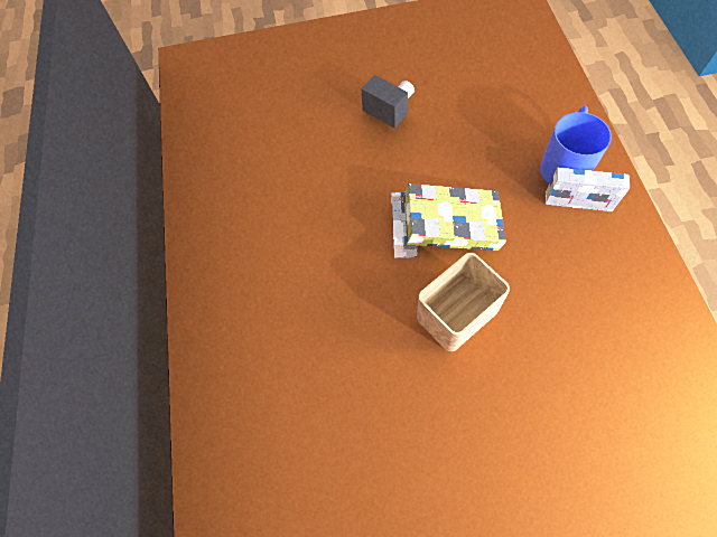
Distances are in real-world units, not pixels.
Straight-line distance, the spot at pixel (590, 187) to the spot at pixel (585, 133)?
about 10.7 centimeters
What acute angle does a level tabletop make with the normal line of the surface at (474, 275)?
about 1 degree
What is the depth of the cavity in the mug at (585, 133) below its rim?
about 9.0 centimeters
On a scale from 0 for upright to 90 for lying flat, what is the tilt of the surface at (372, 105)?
about 0 degrees
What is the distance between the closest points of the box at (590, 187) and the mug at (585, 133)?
about 0.6 centimeters
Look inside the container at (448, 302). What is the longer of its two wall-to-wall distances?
about 9.9 centimeters
